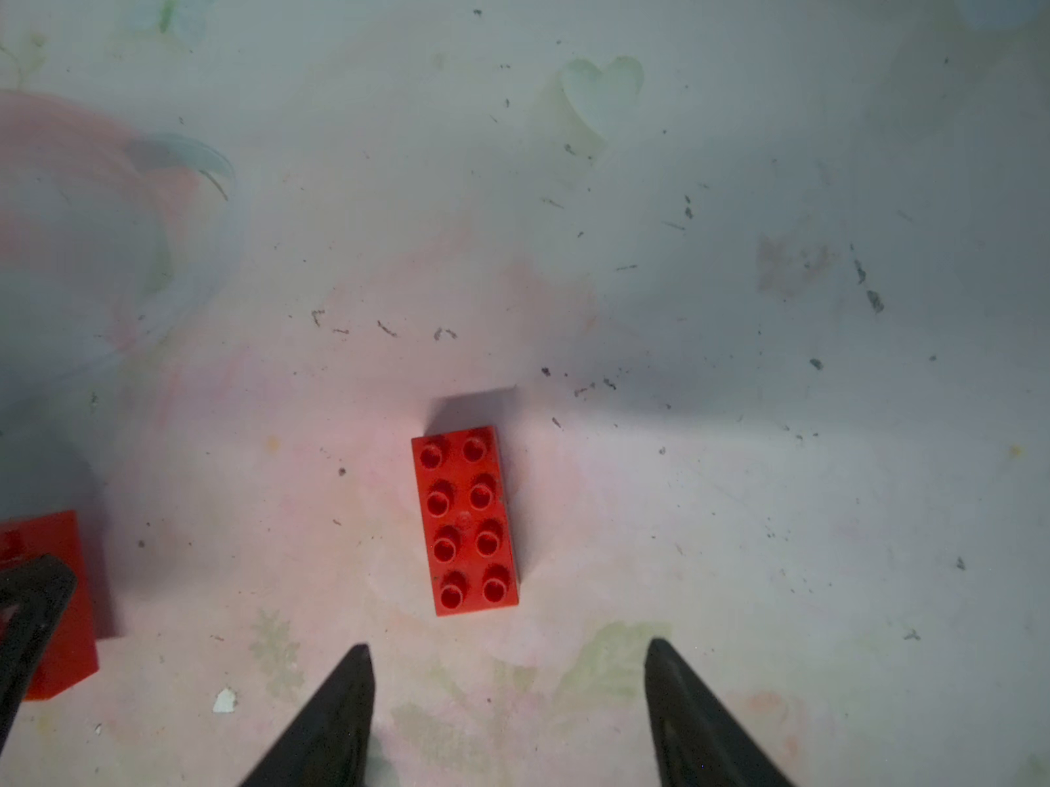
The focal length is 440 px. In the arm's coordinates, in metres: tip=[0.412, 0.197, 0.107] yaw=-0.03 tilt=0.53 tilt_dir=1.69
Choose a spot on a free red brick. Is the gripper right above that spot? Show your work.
Free red brick: at (465, 521)
Going straight down, the gripper lands at: (517, 565)
Error right in the image ≈ -0.019 m
Error up in the image ≈ 0.014 m
Image right, in the arm's axes = (cos(yaw), sin(yaw)) = (cos(-0.03), sin(-0.03)) = (1.000, -0.030)
Image up, in the arm's axes = (-sin(yaw), cos(yaw)) = (0.030, 1.000)
Move = error right × image right + error up × image up = -0.019 × (1.000, -0.030) + 0.014 × (0.030, 1.000) = (-0.019, 0.015) m
Goal = tip + move = (0.412, 0.197) + (-0.019, 0.015) = (0.393, 0.212) m
Length of the move = √((-0.019)² + 0.015²) = 0.024 m
Lined up (within 0.02 m)? 0.024 ≥ 0.02, so no
